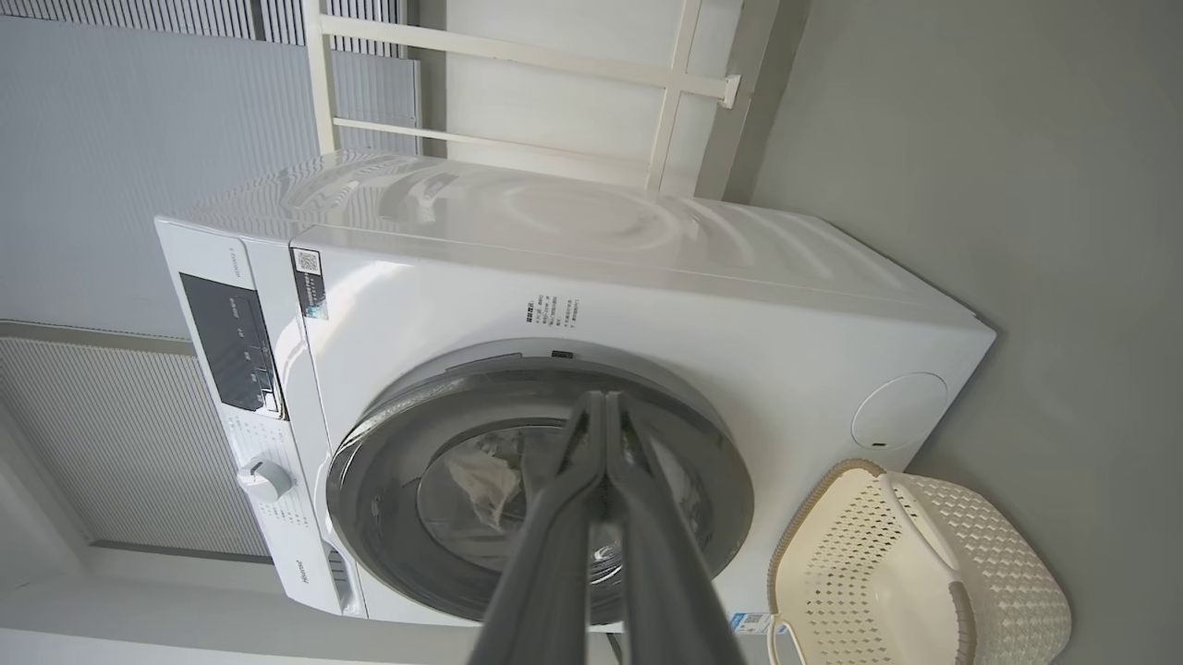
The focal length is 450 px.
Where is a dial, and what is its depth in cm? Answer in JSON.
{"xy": [264, 479], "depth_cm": 49.5}
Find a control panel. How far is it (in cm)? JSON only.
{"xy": [225, 343], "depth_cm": 42.6}
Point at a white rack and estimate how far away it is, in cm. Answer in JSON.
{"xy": [530, 54], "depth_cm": 95.7}
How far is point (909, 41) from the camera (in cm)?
61.7
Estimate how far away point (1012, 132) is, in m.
0.45
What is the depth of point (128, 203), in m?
1.15
